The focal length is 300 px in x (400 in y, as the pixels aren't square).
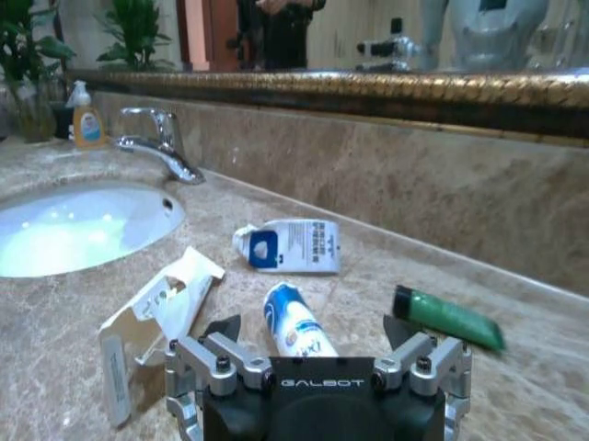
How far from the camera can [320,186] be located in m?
0.539

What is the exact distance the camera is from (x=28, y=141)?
102.9 cm

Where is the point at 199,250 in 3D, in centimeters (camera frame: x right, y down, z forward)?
(-14.1, 2.6, 43.2)

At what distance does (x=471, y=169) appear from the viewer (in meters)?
0.382

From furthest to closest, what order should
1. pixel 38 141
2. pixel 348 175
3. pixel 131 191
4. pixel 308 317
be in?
pixel 38 141, pixel 131 191, pixel 348 175, pixel 308 317

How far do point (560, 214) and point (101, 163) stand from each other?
0.980 m

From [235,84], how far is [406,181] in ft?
1.238

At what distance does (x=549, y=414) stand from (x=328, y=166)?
14.73 inches

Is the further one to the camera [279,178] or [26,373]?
[279,178]

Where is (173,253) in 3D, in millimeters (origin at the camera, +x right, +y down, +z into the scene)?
(-176, 28, 426)

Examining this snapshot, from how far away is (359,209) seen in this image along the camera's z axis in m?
0.497

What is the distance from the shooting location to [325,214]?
53.0 centimetres

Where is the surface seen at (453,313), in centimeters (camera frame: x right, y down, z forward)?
(15.0, 6.3, 28.7)

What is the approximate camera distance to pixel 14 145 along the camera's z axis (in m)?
0.989

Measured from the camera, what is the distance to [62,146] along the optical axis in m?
0.983

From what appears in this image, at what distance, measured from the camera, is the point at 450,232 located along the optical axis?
41.2cm

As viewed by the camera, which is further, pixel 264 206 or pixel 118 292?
pixel 264 206

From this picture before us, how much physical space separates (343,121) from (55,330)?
1.387 ft

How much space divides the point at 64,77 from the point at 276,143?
3.656 feet

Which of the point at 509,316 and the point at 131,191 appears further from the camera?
the point at 131,191

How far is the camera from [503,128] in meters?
0.353

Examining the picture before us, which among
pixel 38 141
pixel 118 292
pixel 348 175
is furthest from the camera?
pixel 38 141

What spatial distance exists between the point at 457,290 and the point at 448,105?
176 mm
